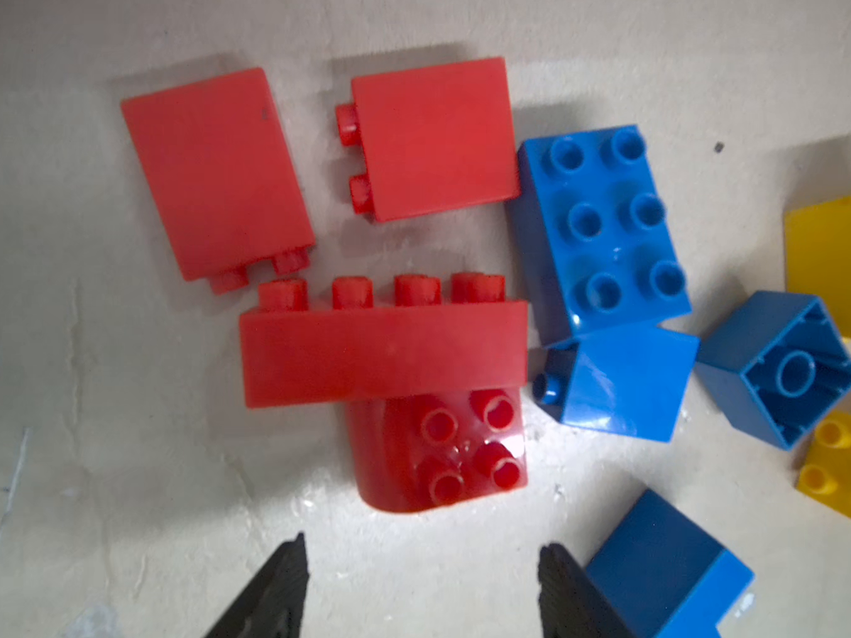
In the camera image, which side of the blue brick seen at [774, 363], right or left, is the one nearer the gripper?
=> left
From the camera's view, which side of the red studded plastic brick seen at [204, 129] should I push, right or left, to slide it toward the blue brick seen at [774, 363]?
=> left
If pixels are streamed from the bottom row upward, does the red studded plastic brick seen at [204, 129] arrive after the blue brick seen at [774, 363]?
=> yes
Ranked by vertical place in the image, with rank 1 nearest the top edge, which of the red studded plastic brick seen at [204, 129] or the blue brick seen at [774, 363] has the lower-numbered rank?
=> the red studded plastic brick
